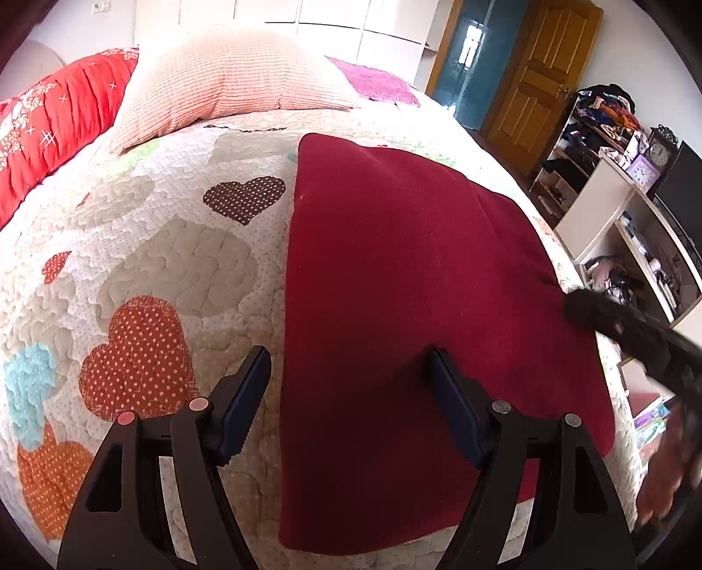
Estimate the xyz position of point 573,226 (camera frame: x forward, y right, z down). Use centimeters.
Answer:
(113.3, 130.8, -35.7)

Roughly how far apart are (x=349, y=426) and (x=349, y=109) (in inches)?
19.10

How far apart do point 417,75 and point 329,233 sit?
256.5 cm

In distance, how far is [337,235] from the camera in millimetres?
138

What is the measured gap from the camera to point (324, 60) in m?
0.339

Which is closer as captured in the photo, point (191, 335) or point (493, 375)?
point (493, 375)

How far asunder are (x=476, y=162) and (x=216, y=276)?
1.347 feet

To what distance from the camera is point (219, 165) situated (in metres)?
0.252

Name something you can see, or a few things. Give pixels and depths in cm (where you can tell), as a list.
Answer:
- red duvet (48,127)
- dark red cloth (408,281): 12.8 cm
- heart-patterned quilt (176,263): 17.2 cm
- pink ribbed cushion (228,83): 27.8 cm

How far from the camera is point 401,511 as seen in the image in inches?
3.10

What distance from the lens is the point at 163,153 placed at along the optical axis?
0.252 meters

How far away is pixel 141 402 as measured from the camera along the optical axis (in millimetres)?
109

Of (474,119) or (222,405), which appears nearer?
(222,405)

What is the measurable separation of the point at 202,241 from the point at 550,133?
2.571 metres

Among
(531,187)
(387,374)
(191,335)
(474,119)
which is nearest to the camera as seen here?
(387,374)

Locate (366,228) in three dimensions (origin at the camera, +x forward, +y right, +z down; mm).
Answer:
(141, 10, -31)

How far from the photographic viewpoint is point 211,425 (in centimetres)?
6.6

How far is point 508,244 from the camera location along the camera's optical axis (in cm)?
15.6
